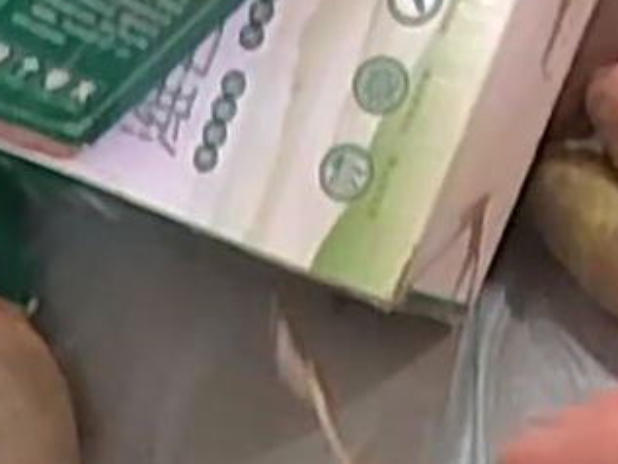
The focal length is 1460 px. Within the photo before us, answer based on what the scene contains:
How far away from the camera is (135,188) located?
29.54 inches

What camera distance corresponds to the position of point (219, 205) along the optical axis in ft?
2.399

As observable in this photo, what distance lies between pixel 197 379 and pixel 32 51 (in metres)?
0.227

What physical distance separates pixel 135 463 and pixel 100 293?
10.2cm

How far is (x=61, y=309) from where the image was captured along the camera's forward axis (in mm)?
818

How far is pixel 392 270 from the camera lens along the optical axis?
69.3 cm

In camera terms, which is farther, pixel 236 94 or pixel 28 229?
pixel 28 229

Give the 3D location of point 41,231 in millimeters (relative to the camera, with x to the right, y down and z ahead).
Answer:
(-153, -1, 834)

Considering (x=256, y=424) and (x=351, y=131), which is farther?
(x=256, y=424)

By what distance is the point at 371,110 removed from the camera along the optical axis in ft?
2.321

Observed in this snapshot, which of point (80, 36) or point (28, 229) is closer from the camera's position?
point (80, 36)

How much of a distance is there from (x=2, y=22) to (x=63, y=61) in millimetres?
40

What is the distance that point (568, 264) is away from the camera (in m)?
0.804

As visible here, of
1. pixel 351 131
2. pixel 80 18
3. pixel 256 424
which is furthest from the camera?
pixel 256 424

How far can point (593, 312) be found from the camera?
80.0 centimetres

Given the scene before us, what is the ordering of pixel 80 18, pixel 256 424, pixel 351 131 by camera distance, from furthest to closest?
pixel 256 424 > pixel 351 131 > pixel 80 18

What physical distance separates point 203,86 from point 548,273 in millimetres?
221

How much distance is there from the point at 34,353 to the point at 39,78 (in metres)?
0.178

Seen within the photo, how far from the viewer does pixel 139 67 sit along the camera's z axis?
68.4 cm

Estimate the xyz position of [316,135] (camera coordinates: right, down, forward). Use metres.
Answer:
(0.004, -0.047, 0.718)

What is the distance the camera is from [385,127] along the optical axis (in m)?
0.699

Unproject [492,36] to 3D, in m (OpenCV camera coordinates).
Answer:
(0.087, -0.093, 0.693)

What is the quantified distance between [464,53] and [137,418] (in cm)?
26.8
